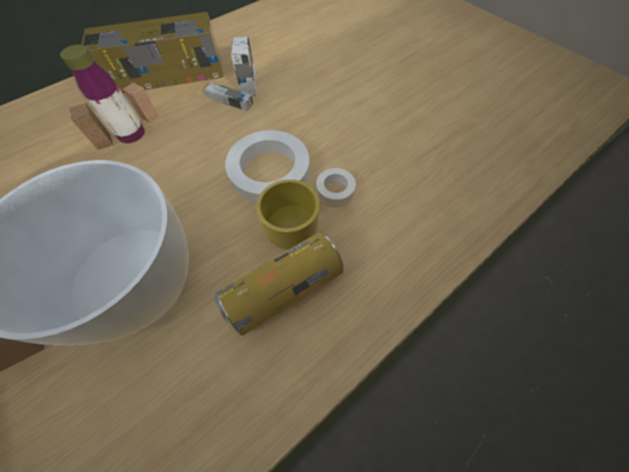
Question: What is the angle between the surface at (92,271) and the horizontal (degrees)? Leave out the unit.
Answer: 0

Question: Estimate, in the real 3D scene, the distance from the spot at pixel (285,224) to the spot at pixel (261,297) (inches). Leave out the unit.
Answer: 4.7

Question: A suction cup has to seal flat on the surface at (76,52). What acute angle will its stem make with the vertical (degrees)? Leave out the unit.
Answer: 1

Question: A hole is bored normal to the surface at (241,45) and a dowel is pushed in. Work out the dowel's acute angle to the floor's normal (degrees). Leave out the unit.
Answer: 0

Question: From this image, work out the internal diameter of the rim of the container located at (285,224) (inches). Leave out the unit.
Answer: 2.5

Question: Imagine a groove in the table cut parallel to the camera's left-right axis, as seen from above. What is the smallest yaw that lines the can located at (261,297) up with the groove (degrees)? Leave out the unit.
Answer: 33

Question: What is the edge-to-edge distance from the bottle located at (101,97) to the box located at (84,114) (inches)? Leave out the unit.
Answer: 0.3

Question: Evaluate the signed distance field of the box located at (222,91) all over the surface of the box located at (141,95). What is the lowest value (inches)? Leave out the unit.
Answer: 3.3

